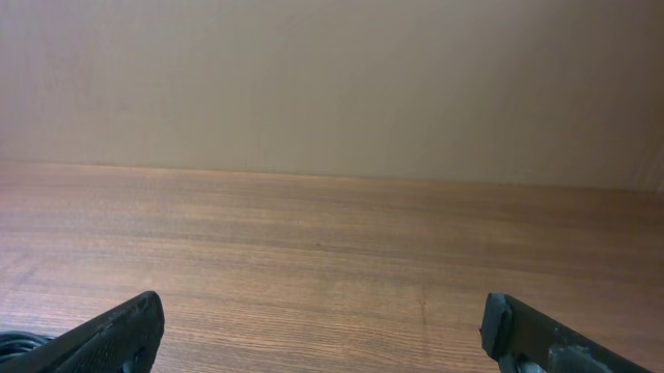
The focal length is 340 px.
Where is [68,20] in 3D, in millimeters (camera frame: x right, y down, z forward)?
(-440, -280, 563)

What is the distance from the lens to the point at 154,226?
1.556 ft

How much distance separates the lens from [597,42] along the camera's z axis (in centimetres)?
49.7

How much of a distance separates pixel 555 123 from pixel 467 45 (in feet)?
0.662

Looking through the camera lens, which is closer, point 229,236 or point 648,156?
point 229,236

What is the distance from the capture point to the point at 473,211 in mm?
520

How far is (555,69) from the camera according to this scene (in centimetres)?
51.7

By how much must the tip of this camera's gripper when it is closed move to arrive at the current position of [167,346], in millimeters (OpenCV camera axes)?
(-144, 109, 204)

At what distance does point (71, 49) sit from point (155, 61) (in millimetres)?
155

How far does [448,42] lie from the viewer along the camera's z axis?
1.693 ft

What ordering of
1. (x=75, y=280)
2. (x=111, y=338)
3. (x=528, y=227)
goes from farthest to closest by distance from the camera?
(x=528, y=227) → (x=75, y=280) → (x=111, y=338)

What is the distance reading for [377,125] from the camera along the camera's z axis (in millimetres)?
584

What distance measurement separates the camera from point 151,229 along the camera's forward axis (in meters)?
0.469

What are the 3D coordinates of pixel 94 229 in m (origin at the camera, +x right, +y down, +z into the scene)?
(-0.326, 0.062, 0.465)

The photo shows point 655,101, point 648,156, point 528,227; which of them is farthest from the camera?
point 648,156

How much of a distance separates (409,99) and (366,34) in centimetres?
12.5

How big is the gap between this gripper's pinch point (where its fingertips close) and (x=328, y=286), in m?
0.286

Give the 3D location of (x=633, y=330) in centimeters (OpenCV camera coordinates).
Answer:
(29.1, 13.9, 32.0)

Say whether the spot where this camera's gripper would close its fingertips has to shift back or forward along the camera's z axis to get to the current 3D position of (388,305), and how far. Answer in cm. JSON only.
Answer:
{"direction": "forward", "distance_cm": 25.2}

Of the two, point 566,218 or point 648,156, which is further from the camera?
point 648,156

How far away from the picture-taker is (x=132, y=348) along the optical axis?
0.080 metres

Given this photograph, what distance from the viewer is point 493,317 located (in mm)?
92

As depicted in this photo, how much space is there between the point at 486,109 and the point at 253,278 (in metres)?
0.450

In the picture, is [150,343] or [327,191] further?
[327,191]

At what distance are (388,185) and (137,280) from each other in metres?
0.405

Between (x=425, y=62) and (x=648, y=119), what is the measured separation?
37.0cm

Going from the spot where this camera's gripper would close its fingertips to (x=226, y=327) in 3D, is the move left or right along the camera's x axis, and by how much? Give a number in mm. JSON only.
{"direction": "left", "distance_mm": 97}
